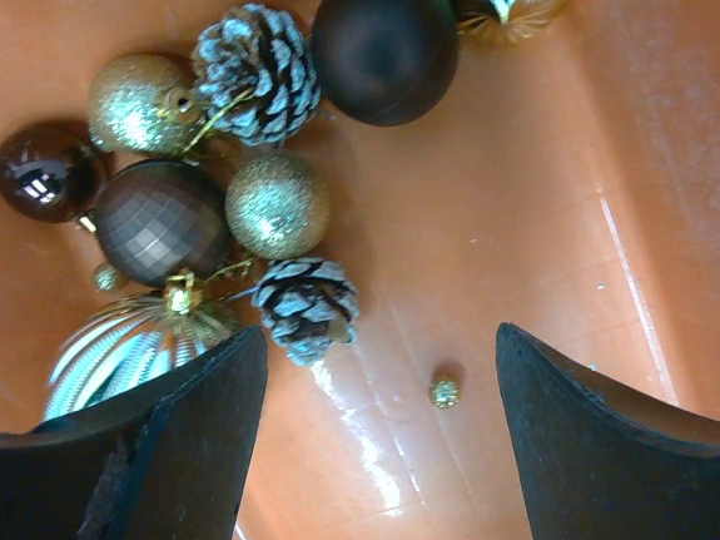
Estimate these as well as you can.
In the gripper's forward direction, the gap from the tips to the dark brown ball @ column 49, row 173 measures 64 millimetres.
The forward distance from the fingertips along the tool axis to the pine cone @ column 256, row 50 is 69 millimetres.
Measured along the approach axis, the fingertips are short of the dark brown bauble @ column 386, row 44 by 62 millimetres.
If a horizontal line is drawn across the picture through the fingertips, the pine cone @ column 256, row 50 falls above it.
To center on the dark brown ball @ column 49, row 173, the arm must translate left.
